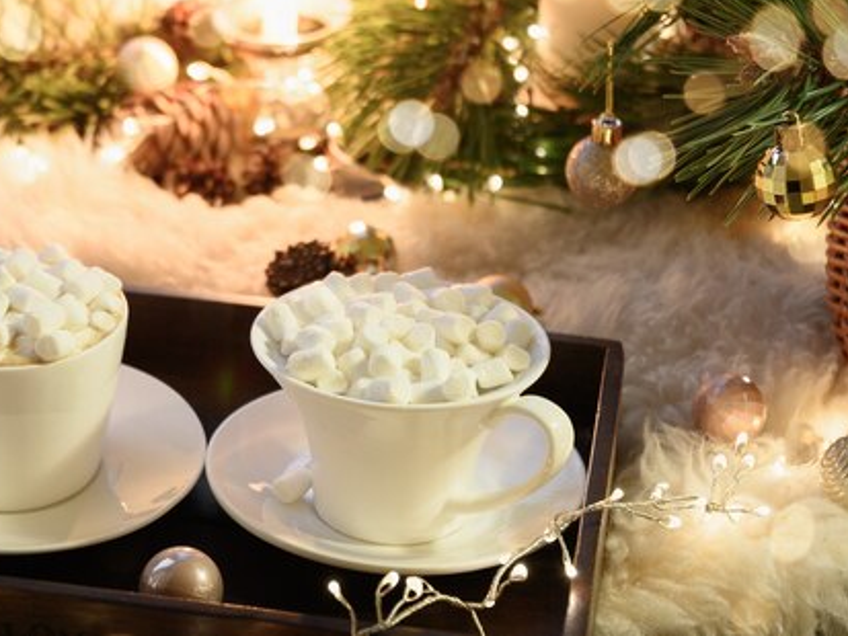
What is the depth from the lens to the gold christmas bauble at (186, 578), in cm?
95.8
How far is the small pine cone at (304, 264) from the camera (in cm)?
122.0
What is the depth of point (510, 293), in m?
1.180
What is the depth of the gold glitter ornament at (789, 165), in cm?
100.2
